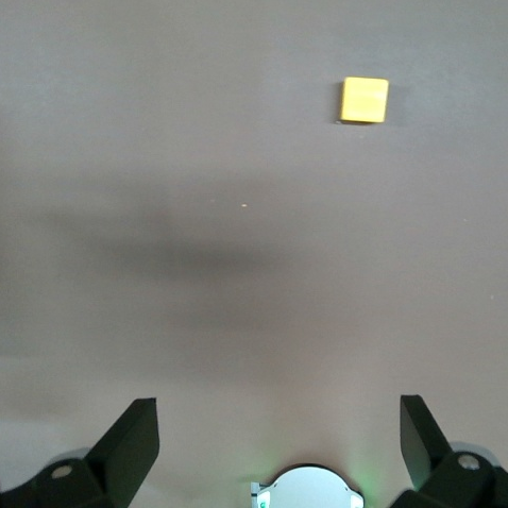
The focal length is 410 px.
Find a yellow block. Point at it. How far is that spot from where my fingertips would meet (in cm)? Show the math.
Where the fingertips would meet: at (279, 404), depth ~ 16.4 cm
Yellow block: at (363, 96), depth ~ 49.9 cm
Forward = object depth - fingertip depth = 49.9 - 16.4 = 33.5 cm
Right of the fingertips ~ 8.1 cm
Down from the fingertips ~ -25.3 cm
Straight-line distance = sqrt(forward**2 + right**2 + down**2) = sqrt(33.5**2 + 8.1**2 + (-25.3)**2) = 42.8 cm
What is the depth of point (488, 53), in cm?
51.9
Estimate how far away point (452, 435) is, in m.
0.690
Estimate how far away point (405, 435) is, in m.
0.145
